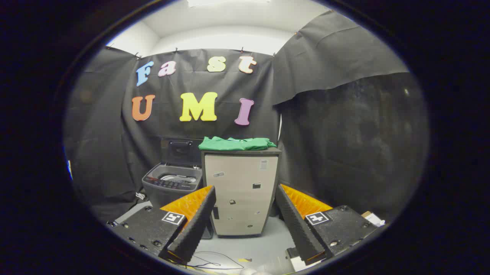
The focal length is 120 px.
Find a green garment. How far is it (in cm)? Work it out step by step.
Location: (259, 143)
Edge pixels: (201, 143), (275, 145)
Size in pixels = sqrt((275 - 201)**2 + (145 - 143)**2) = 74 px
True size ~ 39.1 cm
Depth = focal length * true size / size in pixels = 120 * 39.1 / 74 = 63.4 cm
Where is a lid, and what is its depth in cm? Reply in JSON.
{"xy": [181, 152], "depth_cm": 79.1}
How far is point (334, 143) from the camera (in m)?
0.571
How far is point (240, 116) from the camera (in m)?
1.191
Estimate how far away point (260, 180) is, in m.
0.568
